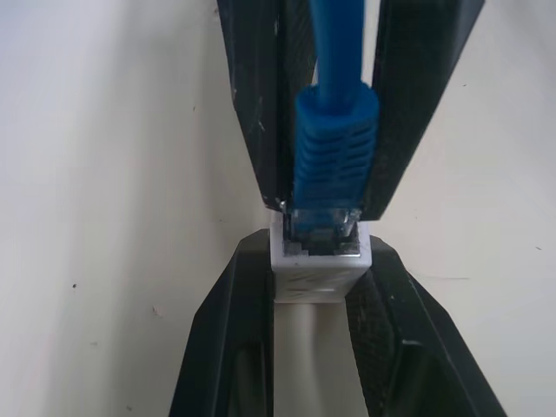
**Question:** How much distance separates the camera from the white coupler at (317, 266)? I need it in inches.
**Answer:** 2.8

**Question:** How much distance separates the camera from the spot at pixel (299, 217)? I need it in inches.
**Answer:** 2.6

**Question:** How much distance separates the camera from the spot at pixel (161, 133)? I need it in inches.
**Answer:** 4.8

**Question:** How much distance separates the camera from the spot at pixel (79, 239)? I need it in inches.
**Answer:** 4.1

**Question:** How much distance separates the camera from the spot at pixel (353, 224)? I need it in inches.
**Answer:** 2.6

